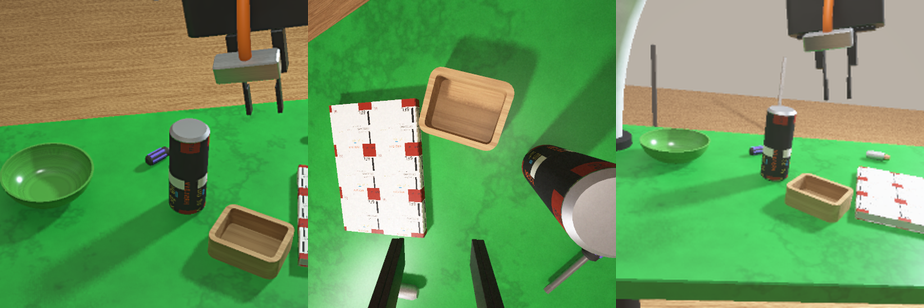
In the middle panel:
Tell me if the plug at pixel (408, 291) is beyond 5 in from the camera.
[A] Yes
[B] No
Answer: A
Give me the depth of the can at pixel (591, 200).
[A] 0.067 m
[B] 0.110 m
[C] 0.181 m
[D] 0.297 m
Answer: B
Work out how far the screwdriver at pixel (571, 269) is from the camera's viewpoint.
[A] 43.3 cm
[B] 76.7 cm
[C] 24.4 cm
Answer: C
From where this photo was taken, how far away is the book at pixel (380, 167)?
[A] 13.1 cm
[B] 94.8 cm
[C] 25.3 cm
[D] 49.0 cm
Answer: C
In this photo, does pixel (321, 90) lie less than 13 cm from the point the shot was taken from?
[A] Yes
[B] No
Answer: B
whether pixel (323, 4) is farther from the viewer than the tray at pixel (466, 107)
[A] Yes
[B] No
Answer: A
